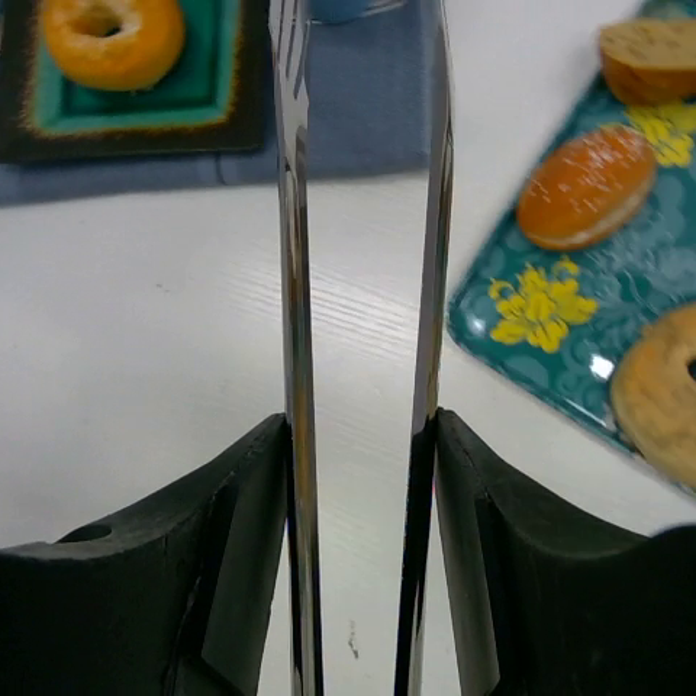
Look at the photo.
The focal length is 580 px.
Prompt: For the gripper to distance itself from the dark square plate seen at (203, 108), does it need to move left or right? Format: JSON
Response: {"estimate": "right"}

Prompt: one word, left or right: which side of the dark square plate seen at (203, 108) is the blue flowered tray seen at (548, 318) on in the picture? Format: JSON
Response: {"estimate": "right"}

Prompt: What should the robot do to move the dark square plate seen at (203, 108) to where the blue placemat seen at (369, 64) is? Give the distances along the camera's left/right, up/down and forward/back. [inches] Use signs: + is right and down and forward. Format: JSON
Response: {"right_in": 4.4, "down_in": -0.9, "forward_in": -0.5}

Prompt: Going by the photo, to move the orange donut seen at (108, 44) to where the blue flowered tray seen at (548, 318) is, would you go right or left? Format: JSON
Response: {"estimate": "right"}

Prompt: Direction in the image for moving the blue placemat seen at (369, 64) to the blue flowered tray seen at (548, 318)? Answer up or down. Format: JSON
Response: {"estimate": "down"}

